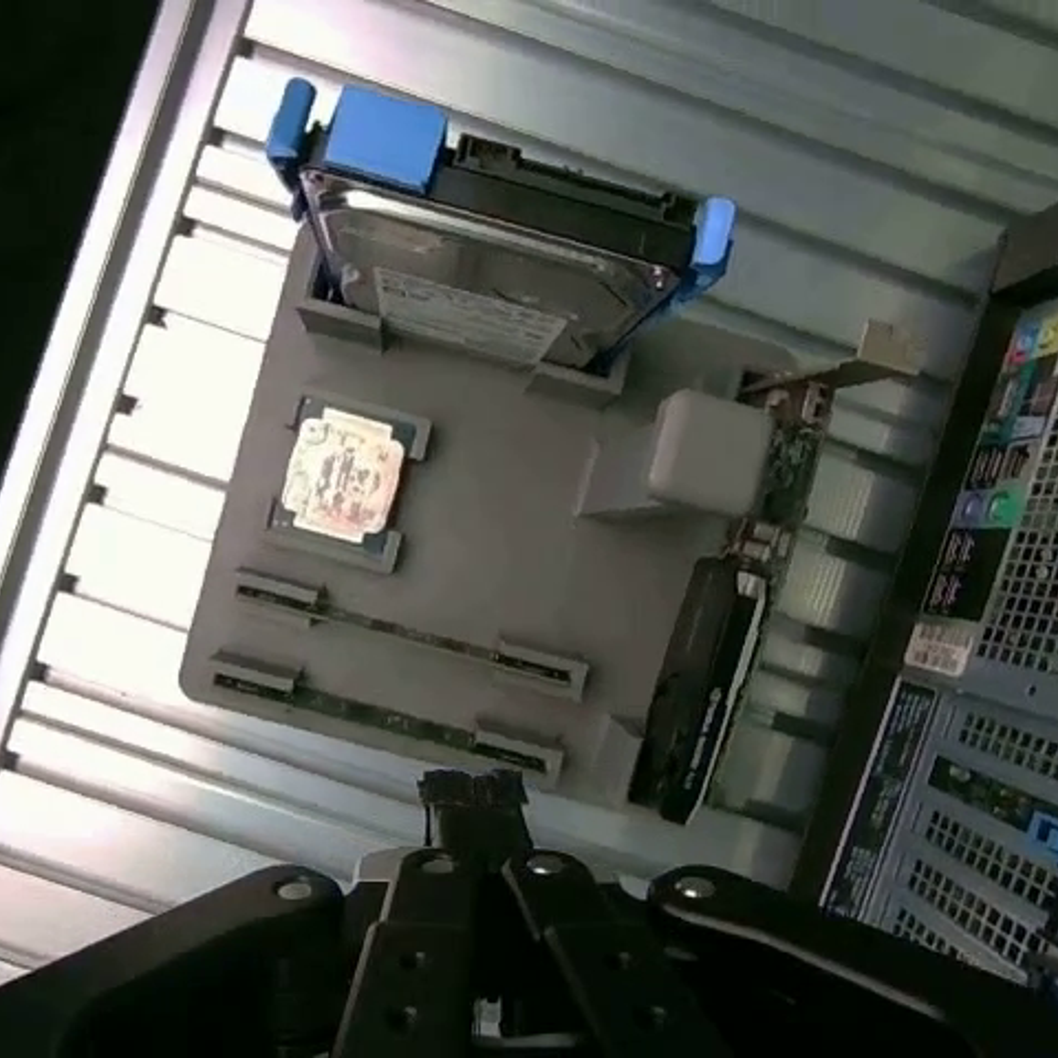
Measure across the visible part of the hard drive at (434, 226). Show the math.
True size ≈ 11.1 cm
Edges: (285, 180), (682, 304)
Apparent size = √((682 - 285)² + (304 - 180)²) = 416 px
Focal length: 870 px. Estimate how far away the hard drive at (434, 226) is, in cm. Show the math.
Depth = focal length · true size / apparent size = 870 · 11.1 / 416 = 23.2 cm
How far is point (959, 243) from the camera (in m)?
0.37
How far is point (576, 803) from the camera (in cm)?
36.8
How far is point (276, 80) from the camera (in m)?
0.36
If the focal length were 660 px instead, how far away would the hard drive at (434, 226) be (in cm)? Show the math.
Depth = focal length · true size / apparent size = 660 · 11.1 / 416 = 17.6 cm
